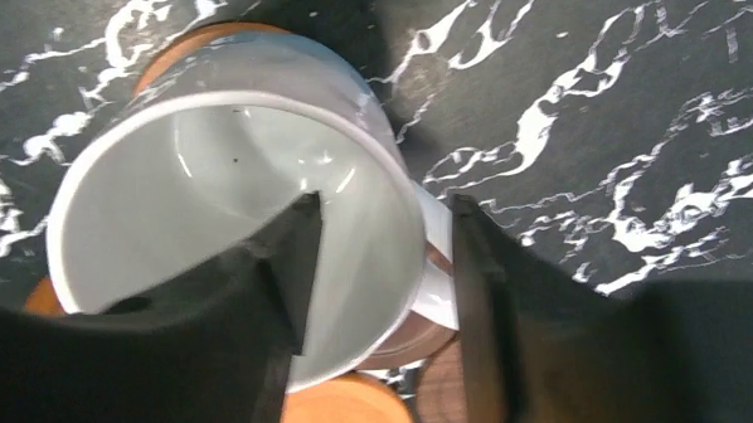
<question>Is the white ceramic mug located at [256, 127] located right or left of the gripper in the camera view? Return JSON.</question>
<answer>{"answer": "left"}</answer>
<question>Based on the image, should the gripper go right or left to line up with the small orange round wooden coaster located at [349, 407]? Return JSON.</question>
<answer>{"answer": "left"}</answer>
